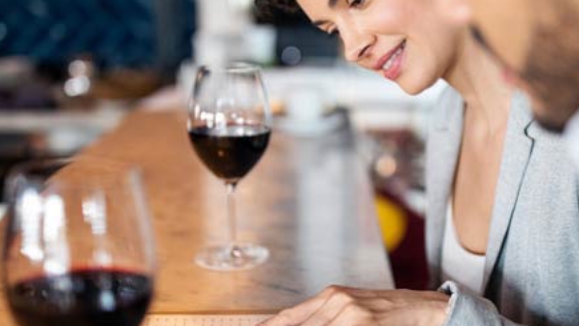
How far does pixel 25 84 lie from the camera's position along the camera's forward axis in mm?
4538

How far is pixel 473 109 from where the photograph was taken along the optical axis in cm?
182

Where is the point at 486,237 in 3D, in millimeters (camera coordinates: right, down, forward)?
(369, 140, 1656)

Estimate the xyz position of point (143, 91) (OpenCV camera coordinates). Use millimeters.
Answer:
(-709, -349, 4429)

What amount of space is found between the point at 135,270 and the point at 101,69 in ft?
15.4

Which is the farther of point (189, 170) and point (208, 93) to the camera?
point (189, 170)

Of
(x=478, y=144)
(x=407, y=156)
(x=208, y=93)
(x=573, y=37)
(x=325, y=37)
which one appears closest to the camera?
(x=573, y=37)

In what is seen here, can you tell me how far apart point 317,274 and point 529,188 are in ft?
1.28

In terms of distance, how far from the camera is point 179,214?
1674mm

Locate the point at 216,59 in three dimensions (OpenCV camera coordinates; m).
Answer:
(-0.28, -0.39, 3.44)

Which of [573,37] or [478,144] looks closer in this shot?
[573,37]

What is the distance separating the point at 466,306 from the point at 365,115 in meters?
3.31

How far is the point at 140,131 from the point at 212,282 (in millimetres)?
1248

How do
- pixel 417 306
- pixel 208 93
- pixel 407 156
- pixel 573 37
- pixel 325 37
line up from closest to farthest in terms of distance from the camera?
pixel 573 37, pixel 417 306, pixel 208 93, pixel 407 156, pixel 325 37

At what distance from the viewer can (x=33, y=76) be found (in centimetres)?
482

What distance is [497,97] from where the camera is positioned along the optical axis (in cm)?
173

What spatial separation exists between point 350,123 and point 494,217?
45.2 inches

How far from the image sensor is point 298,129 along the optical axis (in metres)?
2.43

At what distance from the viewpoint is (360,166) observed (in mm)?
2079

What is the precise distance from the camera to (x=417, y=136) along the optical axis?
3.72 metres

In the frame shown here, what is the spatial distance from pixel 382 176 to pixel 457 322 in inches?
78.5

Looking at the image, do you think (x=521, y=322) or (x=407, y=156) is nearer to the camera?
(x=521, y=322)

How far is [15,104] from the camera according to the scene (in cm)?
419
